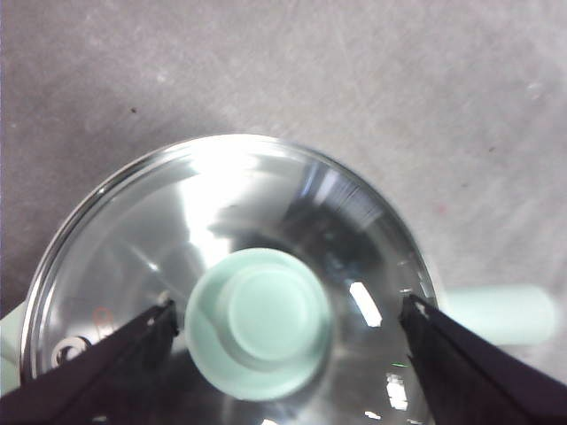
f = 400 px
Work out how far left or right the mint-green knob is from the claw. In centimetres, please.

1.0 centimetres left

